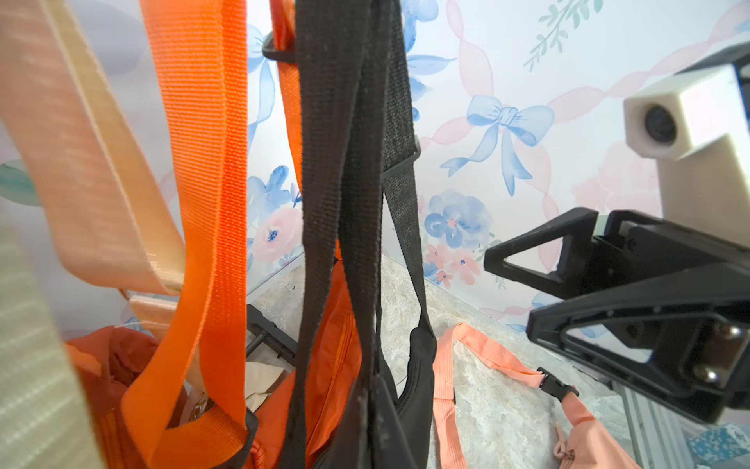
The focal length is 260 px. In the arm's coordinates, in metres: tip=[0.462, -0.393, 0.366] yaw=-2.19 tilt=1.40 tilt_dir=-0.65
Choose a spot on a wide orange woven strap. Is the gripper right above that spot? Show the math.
Wide orange woven strap: pixel (196, 30)
Where the gripper would land: (370, 387)
Gap right in the picture: about -0.074 m
Gap up in the picture: about 0.063 m
Picture right, in the arm's axes = (cos(yaw), sin(yaw)) = (cos(-2.19), sin(-2.19)) = (-0.580, -0.814)
Picture up, in the arm's axes = (-sin(yaw), cos(yaw)) = (0.814, -0.580)
Move = gap right * picture right + gap up * picture up = -0.074 * (-0.580, -0.814) + 0.063 * (0.814, -0.580) = (0.094, 0.024) m
Target = tip + move = (0.462, -0.393) + (0.094, 0.024) = (0.556, -0.369) m
Distance to move = sqrt(0.094^2 + 0.024^2) = 0.097 m
Lined up (within 0.02 m)? 0.097 >= 0.02, so no
